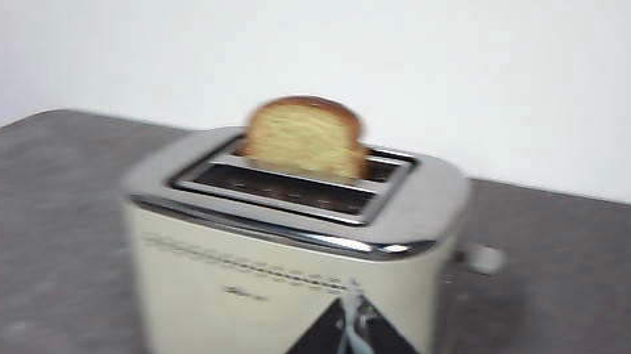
**Question:** What's the bread's width? I need it in cm. A rough figure will do.
**Answer:** 6

**Question:** What is the longest measurement of the bread? I need it in cm. A rough figure will do.
**Answer:** 9

**Question:** What's the distance from my viewpoint to the bread? I need it in cm. A rough figure will do.
**Answer:** 45

**Question:** How far from the camera would you say the toaster is? I need it in cm. A rough figure will do.
**Answer:** 39

